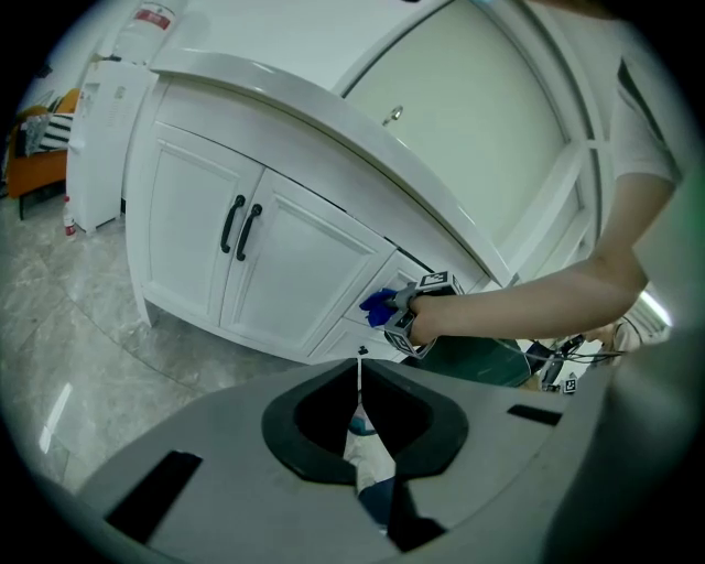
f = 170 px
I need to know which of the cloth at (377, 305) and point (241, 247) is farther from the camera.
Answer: cloth at (377, 305)
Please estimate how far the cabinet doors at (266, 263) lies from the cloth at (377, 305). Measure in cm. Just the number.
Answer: 26.8
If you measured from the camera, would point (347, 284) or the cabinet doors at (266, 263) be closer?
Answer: cabinet doors at (266, 263)
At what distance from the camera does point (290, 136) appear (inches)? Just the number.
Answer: 8.0
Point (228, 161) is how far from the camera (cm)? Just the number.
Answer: 20.6
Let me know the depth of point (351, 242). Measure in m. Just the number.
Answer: 0.321
